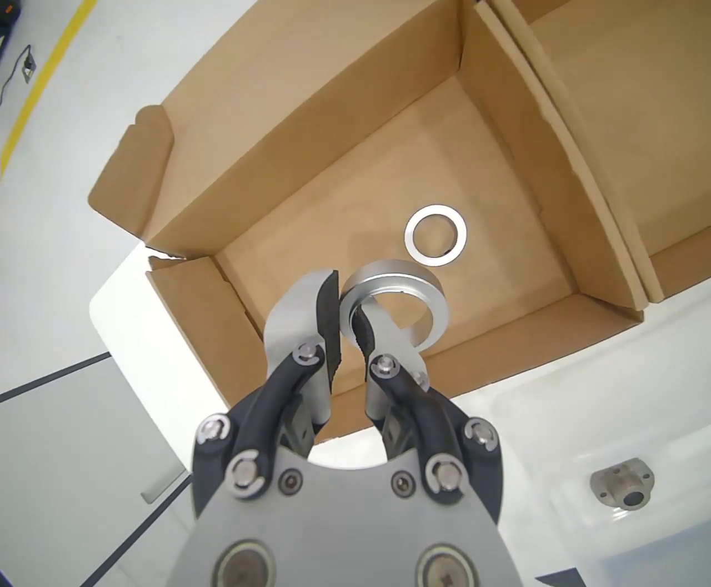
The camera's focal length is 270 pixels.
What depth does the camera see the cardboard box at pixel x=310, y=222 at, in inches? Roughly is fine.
10
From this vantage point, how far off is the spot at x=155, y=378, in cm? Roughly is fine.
36
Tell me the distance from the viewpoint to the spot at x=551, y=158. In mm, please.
157
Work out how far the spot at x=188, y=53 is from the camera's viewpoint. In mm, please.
933
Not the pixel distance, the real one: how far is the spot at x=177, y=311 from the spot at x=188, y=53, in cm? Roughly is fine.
125
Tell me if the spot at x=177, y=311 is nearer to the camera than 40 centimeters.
Yes
